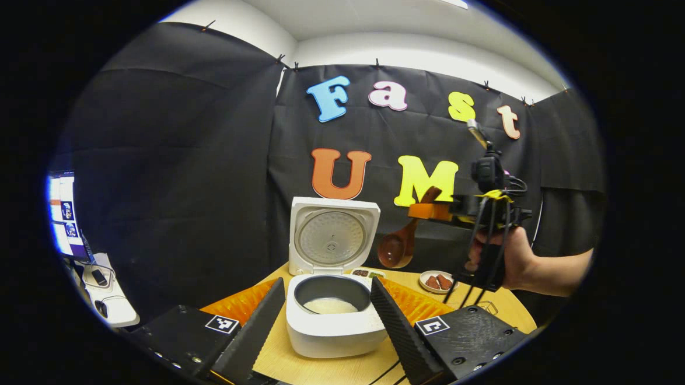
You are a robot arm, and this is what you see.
Please verify whether the lens is less than 200 millimetres from pixel (233,301).
Answer:
Yes
Please verify whether the lens is less than 400 millimetres from pixel (398,162).
Answer:
No
Please verify whether the lens is less than 2000 millimetres from pixel (395,164).
Answer:
Yes
Please verify whether the lens is less than 300 millimetres from pixel (370,237).
Answer:
No
